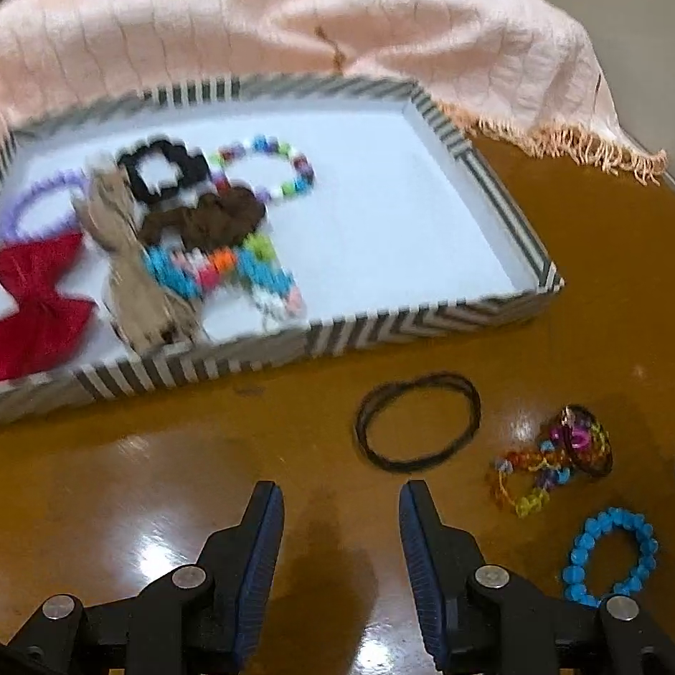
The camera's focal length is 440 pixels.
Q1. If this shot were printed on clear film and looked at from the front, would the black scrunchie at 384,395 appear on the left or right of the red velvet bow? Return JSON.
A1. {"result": "right"}

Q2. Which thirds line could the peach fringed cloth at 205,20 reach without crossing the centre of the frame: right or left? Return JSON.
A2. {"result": "left"}

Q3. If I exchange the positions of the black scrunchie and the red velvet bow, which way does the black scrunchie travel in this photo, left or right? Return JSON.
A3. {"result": "left"}

